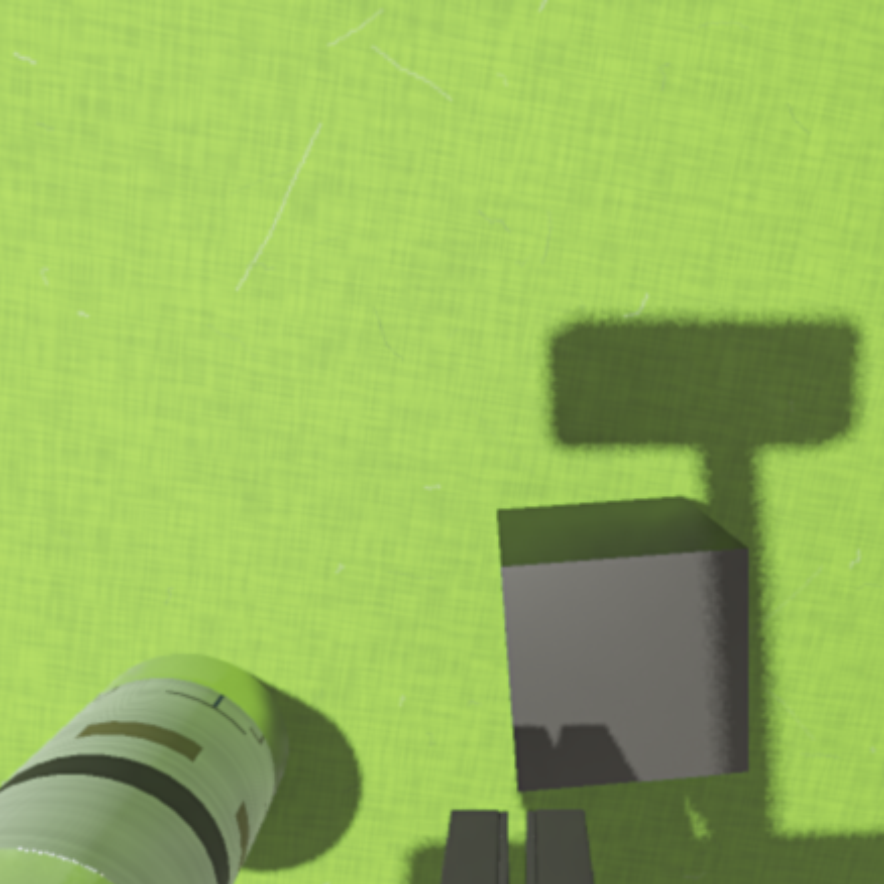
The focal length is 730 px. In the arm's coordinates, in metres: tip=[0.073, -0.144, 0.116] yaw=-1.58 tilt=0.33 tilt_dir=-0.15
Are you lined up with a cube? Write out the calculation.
Cube: at (624, 642)
Where the gripper would land: (503, 646)
Error right in the image ≈ 0.024 m
Error up in the image ≈ 0.023 m
Image right, in the arm's axes = (cos(yaw), sin(yaw)) = (cos(-1.58), sin(-1.58)) = (-0.009, -1.000)
Image up, in the arm's axes = (-sin(yaw), cos(yaw)) = (1.000, -0.009)
Move = error right · image right + error up · image up = 0.024 · (-0.009, -1.000) + 0.023 · (1.000, -0.009) = (0.023, -0.024) m
Target = tip + move = (0.073, -0.144) + (0.023, -0.024) = (0.096, -0.168) m
Length of the move = √(0.023² + (-0.024)²) = 0.033 m
Lined up (within 0.02 m)? 0.033 ≥ 0.02, so no
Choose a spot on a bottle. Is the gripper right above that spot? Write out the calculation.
Bottle: at (103, 834)
Where the gripper would land: (503, 646)
Error right in the image ≈ -0.075 m
Error up in the image ≈ -0.004 m
Image right, in the arm's axes = (cos(yaw), sin(yaw)) = (cos(-1.58), sin(-1.58)) = (-0.009, -1.000)
Image up, in the arm's axes = (-sin(yaw), cos(yaw)) = (1.000, -0.009)
Move = error right · image right + error up · image up = -0.075 · (-0.009, -1.000) + (-0.004) · (1.000, -0.009) = (-0.003, 0.075) m
Target = tip + move = (0.073, -0.144) + (-0.003, 0.075) = (0.070, -0.069) m
Length of the move = √((-0.003)² + 0.075²) = 0.075 m
Lined up (within 0.02 m)? 0.075 ≥ 0.02, so no
